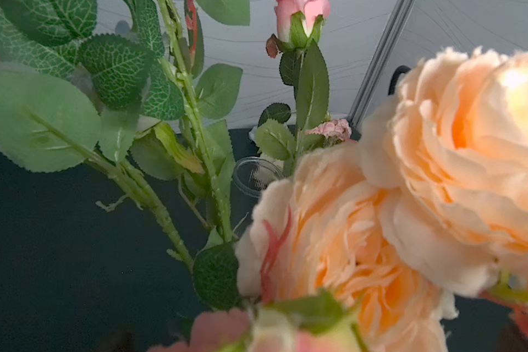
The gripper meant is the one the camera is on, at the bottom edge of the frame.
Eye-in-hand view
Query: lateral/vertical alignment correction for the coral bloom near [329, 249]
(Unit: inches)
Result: 0.2 inches to the right / 0.6 inches up
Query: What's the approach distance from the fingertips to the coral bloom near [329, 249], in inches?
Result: 0.8 inches
